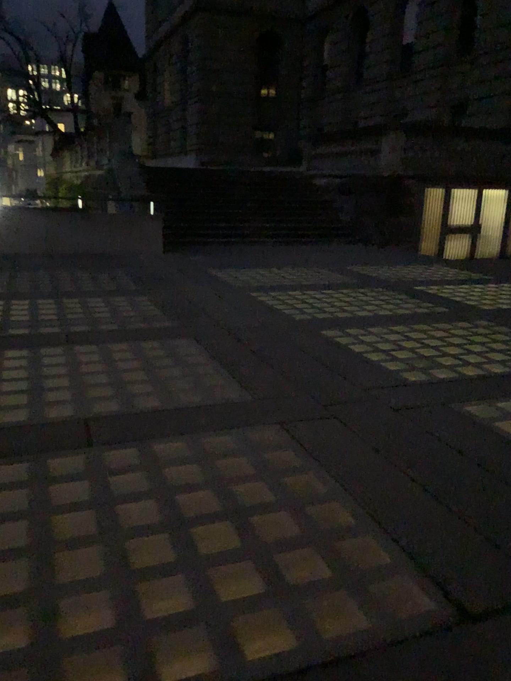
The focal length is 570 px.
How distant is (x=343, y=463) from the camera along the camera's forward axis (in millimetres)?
3055

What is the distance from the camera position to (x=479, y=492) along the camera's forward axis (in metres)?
2.80

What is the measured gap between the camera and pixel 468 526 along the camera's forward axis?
2510 mm

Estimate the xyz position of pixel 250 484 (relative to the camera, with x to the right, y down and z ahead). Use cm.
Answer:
(-2, 74, 279)

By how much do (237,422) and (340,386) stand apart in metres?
1.09

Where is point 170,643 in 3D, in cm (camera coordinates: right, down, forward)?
(-27, 100, 182)

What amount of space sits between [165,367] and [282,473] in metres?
1.82

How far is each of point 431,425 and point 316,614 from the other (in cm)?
190

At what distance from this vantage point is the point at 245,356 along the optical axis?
4.82 m

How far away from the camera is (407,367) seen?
4.77 meters

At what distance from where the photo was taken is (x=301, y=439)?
10.9 feet

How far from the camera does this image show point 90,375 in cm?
420

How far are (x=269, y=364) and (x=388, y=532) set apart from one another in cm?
232

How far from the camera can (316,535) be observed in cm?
241

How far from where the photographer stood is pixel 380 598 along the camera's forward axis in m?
2.05

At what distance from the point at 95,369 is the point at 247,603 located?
268 cm

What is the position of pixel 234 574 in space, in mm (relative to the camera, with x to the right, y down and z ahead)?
(-76, 912, 2139)
